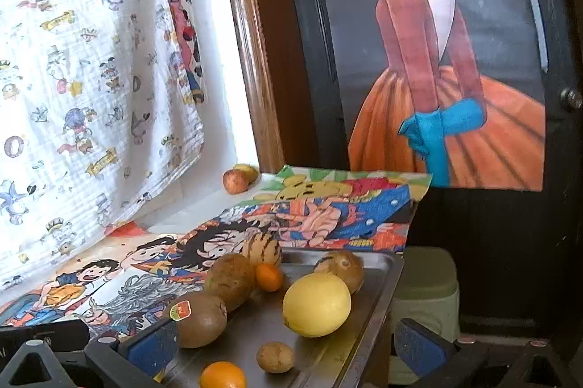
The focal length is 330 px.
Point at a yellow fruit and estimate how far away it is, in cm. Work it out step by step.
Position in the image: (318, 302)
Endpoints: (283, 305), (351, 305)
Size in the image = 351 - 283 = 68 px
Actual size ≈ 5.6 cm
Depth = focal length · actual size / size in the image = 330 · 5.6 / 68 = 27.2 cm
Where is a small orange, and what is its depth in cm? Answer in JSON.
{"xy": [221, 382], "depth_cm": 21.5}
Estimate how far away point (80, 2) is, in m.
0.396
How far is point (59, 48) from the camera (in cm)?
38.9
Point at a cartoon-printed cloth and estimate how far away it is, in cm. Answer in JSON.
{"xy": [63, 117], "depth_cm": 42.7}
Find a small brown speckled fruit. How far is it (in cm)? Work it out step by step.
Position in the image: (276, 357)
Endpoints: (256, 357), (294, 357)
Size in the image = 294 - 256 = 38 px
Actual size ≈ 2.9 cm
Depth = focal length · actual size / size in the image = 330 · 2.9 / 38 = 25.2 cm
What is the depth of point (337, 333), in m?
0.277
